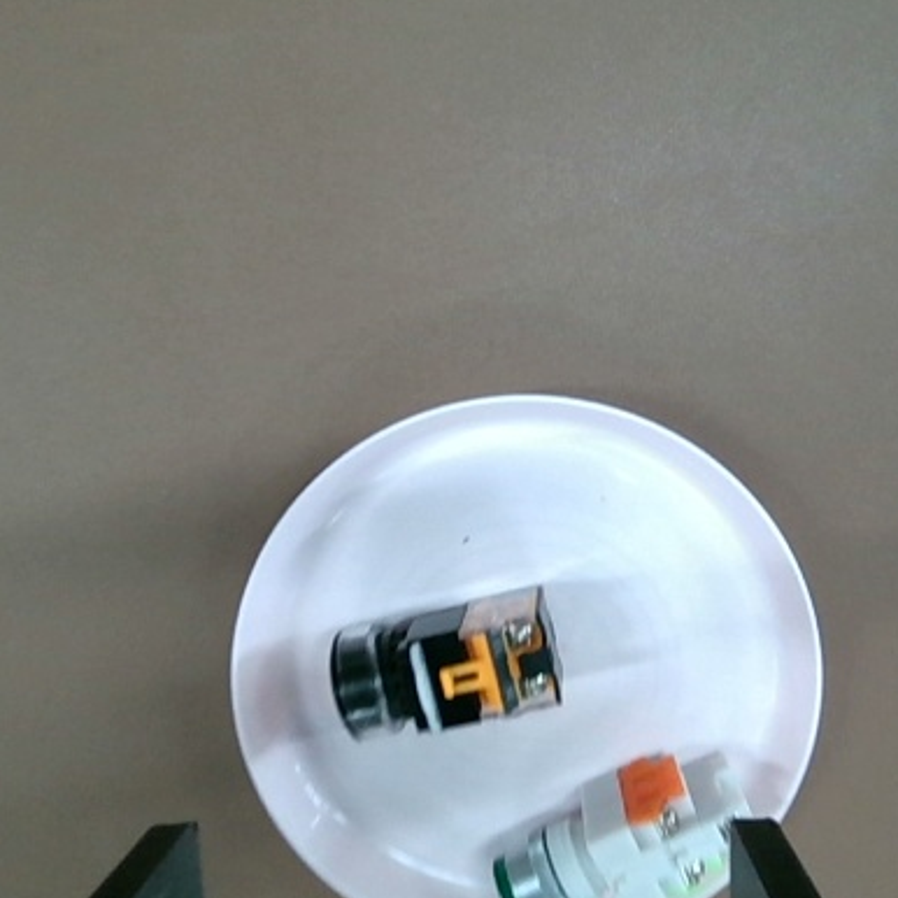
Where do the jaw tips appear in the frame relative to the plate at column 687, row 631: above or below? Below.
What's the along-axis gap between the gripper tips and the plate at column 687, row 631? Approx. 130 mm.
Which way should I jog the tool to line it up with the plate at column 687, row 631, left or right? Right.
